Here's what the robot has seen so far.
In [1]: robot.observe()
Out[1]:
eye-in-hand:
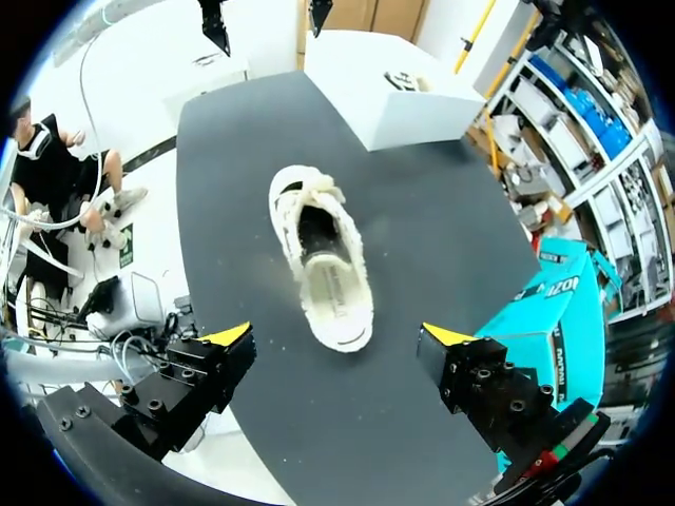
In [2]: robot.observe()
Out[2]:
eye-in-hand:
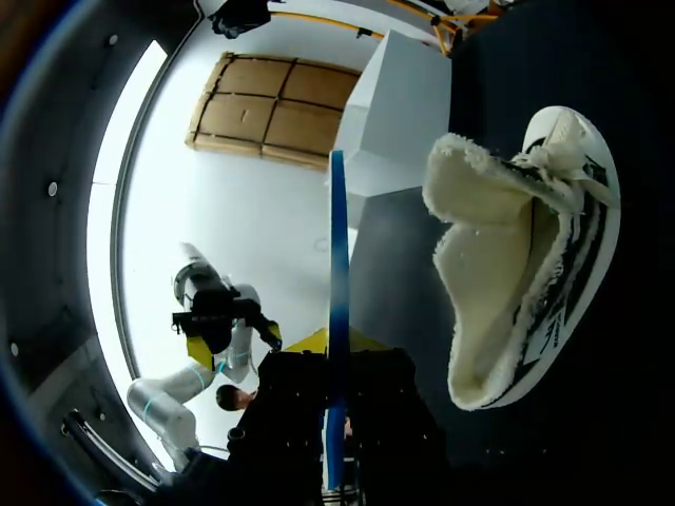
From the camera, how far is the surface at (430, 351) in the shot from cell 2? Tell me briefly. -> 25.4 centimetres, roughly.
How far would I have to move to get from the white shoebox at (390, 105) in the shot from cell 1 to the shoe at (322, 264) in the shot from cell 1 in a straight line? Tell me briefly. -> Roughly 26.8 centimetres.
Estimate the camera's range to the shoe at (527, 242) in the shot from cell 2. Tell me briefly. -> Maybe 12.3 centimetres.
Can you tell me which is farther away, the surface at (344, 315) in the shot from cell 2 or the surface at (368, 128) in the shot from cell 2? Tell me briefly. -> The surface at (368, 128) in the shot from cell 2, by depth.
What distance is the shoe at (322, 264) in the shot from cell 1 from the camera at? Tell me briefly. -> Roughly 23.5 centimetres.
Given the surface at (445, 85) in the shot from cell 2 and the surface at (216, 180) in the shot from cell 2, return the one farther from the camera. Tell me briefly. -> That would be the surface at (216, 180) in the shot from cell 2.
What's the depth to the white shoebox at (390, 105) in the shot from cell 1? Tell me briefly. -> Looks like 29.2 centimetres.
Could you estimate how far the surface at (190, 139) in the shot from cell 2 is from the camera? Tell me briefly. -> The camera is 116.5 centimetres from the surface at (190, 139) in the shot from cell 2.
